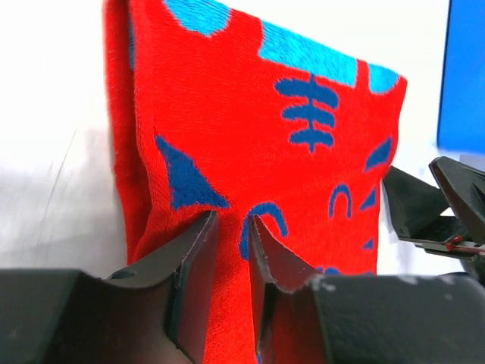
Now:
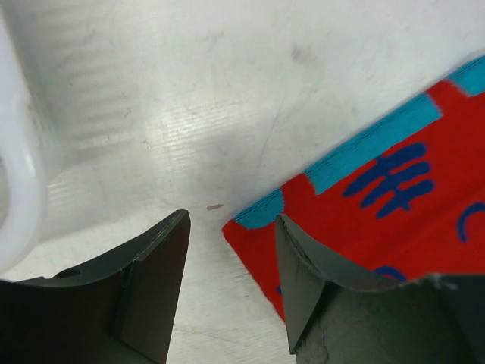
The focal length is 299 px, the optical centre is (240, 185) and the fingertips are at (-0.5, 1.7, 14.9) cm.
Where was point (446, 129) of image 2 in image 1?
[354, 100]
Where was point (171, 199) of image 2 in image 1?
out of view
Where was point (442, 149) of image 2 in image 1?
[347, 115]
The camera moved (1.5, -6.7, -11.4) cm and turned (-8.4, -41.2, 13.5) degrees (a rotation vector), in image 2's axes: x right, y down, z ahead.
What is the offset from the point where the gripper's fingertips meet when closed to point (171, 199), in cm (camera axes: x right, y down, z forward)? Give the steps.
In image 1: out of view, so can't triangulate
Estimated depth: about 22.3 cm
Right of the camera = (x - centre x) * depth / focal length = (171 - 240) * 22.3 / 299 = -5.1 cm
Down from the camera = (y - centre y) * depth / focal length = (199 - 185) * 22.3 / 299 = 1.0 cm
From the fingertips = (right, down, depth) - fingertips = (-5.1, 1.0, 22.3) - (-0.5, 1.7, 14.9) = (-4.6, -0.7, 7.4) cm
Would the fingertips close on that exact spot? no
